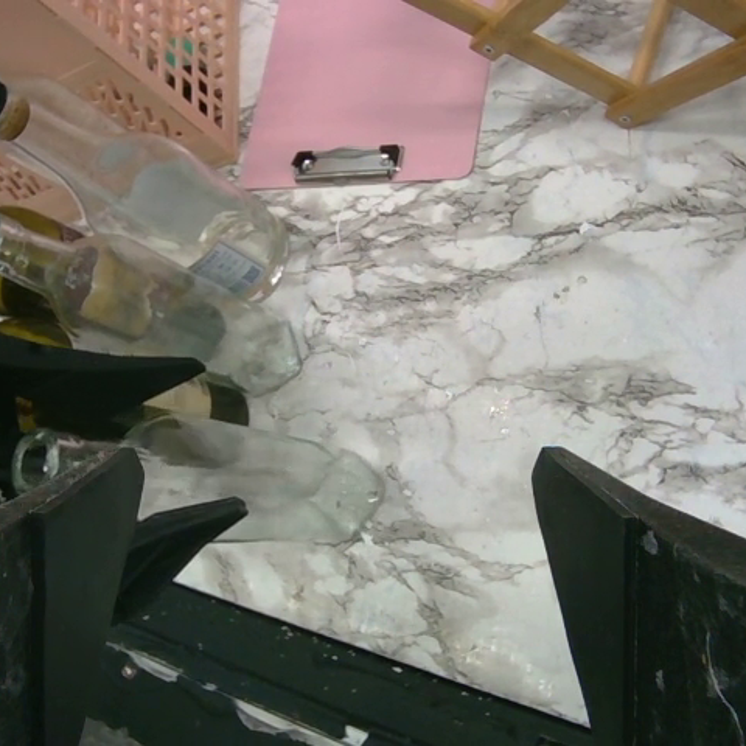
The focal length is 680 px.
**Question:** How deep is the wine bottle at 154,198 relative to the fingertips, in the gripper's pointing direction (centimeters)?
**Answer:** About 30.4cm, forward only.

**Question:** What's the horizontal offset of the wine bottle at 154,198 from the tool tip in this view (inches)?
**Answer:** Looks like 5.3in left.

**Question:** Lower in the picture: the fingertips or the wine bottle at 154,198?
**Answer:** In the picture, the fingertips appear lower than the wine bottle at 154,198.

